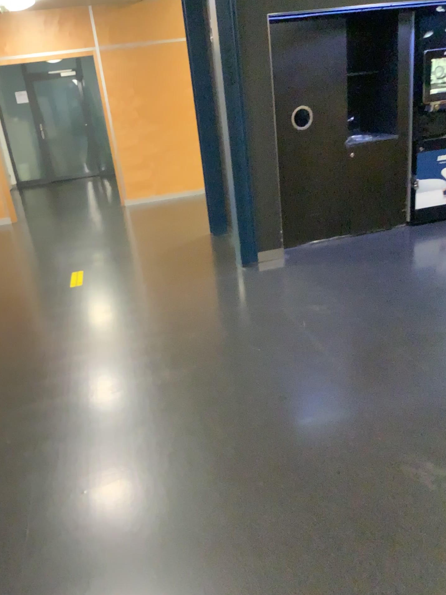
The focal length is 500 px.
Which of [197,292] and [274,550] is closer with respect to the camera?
[274,550]

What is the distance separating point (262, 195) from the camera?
4.15m

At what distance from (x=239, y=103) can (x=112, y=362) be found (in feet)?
7.34

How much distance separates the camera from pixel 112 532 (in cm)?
181

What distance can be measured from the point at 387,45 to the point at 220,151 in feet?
5.69

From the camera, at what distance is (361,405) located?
2.32 m

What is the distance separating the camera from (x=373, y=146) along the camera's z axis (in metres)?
4.49

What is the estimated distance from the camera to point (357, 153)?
4.46 meters

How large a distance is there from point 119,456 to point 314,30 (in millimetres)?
3536

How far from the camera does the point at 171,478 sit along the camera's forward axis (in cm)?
203

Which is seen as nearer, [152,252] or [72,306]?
[72,306]

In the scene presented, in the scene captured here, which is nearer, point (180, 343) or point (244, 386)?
point (244, 386)

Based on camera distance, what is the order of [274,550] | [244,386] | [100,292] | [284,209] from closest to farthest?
[274,550] → [244,386] → [100,292] → [284,209]

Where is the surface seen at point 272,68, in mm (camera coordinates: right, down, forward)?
(383, -1783, 3904)

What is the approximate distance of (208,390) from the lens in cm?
259

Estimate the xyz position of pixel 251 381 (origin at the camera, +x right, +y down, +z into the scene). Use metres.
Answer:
(0.15, 0.44, 2.62)

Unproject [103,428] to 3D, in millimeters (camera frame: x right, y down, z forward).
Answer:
(-566, 618, 2383)

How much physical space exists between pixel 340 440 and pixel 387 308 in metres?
1.32

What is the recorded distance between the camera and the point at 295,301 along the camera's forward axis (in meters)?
3.48

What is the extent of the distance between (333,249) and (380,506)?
9.52ft

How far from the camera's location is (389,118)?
452cm

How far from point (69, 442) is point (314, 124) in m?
3.25

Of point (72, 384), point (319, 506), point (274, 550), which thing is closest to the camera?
point (274, 550)
